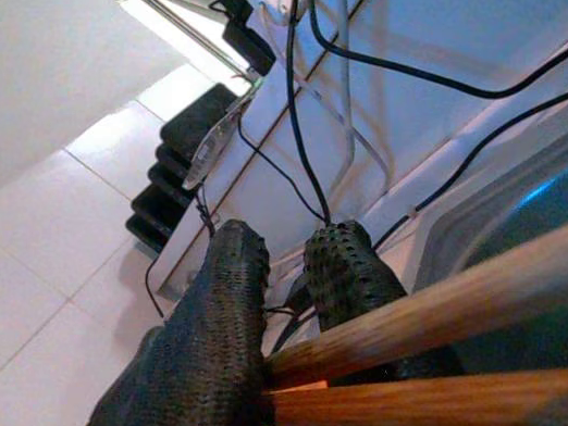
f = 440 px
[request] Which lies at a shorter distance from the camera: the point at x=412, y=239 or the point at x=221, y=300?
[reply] point at x=221, y=300
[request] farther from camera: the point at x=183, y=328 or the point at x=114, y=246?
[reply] point at x=114, y=246
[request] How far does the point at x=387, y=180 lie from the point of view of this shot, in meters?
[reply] 0.52
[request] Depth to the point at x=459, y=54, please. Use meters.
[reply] 0.39
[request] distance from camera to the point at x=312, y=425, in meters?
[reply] 0.07
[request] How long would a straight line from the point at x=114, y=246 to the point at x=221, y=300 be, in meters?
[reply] 0.93
